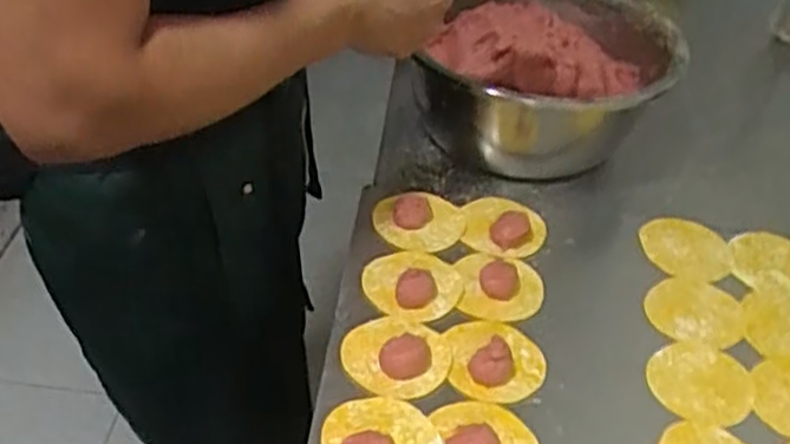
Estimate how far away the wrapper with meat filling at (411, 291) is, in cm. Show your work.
Opposite edges: (361, 287), (462, 287)
True span ≈ 8.6 cm
Span in the image = 462 - 361 = 101 px
Focal length ≈ 820 px
Depth = focal length · true span / span in the image = 820 · 8.6 / 101 = 69.8 cm
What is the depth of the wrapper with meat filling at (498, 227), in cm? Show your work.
Opposite edges: (463, 219), (547, 234)
True span ≈ 7.8 cm
Span in the image = √((547 - 463)² + (234 - 219)²) = 85 px
Depth = focal length · true span / span in the image = 820 · 7.8 / 85 = 75.2 cm
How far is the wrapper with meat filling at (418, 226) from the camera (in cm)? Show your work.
Opposite edges: (371, 216), (464, 227)
True span ≈ 8.5 cm
Span in the image = √((464 - 371)² + (227 - 216)²) = 94 px
Depth = focal length · true span / span in the image = 820 · 8.5 / 94 = 74.1 cm
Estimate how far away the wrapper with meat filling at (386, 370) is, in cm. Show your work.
Opposite edges: (339, 358), (451, 358)
True span ≈ 8.8 cm
Span in the image = 451 - 339 = 112 px
Depth = focal length · true span / span in the image = 820 · 8.8 / 112 = 64.4 cm
